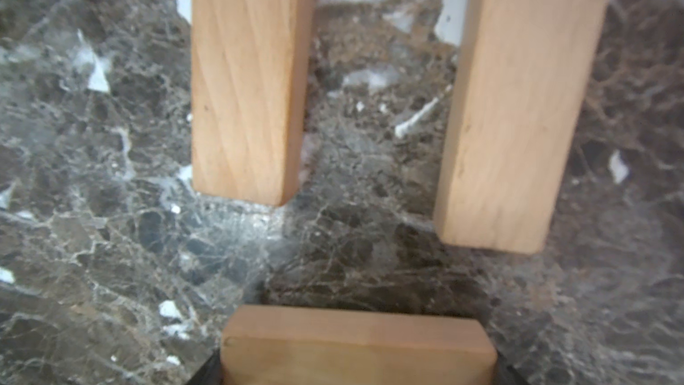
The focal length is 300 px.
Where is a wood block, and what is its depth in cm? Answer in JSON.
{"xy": [310, 364], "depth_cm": 8.0}
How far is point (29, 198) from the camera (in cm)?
10.1
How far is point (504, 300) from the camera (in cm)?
9.3
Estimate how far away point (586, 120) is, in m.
0.078
